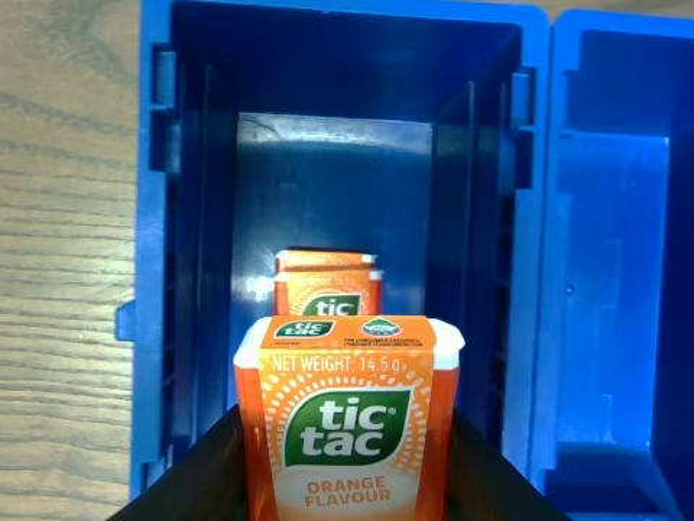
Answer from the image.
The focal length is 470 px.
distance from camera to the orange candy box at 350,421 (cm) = 7.8
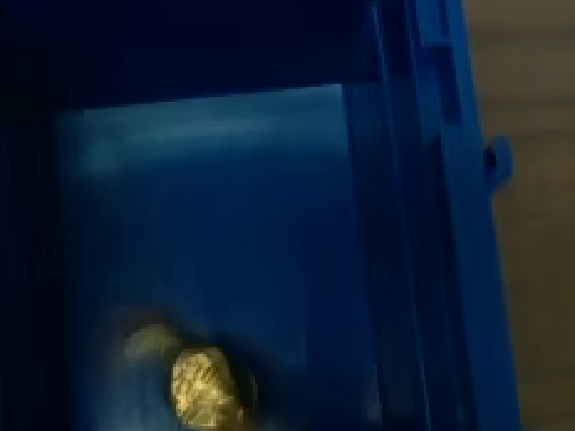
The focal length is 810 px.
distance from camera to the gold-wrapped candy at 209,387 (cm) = 18.8
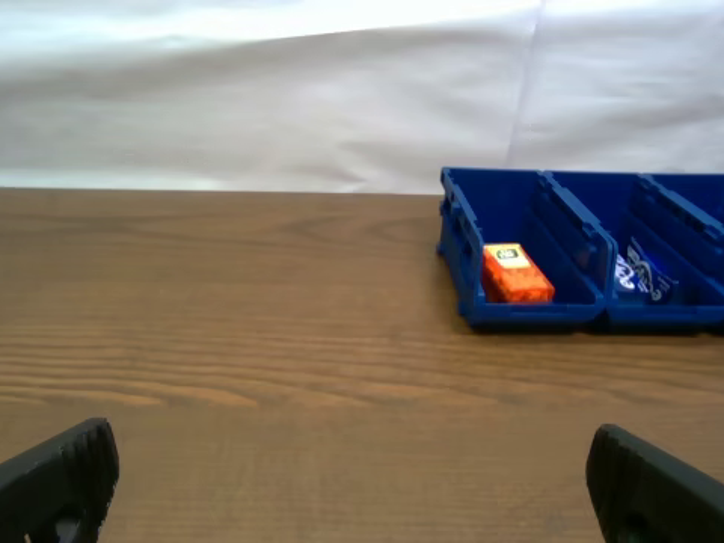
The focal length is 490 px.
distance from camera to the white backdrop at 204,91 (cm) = 53.6
